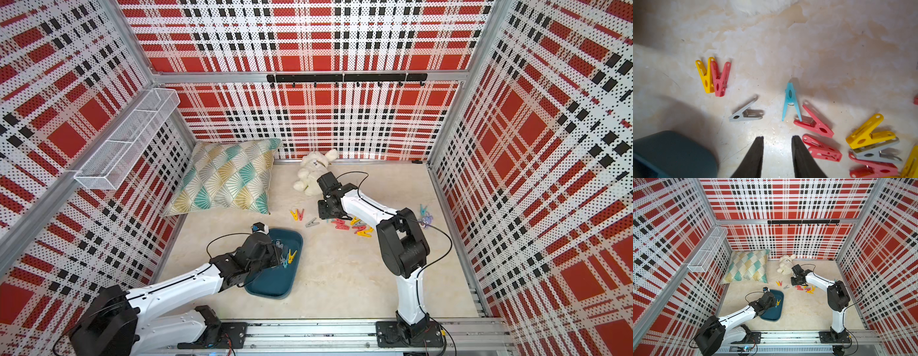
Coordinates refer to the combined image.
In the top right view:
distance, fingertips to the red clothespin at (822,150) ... 7.5cm
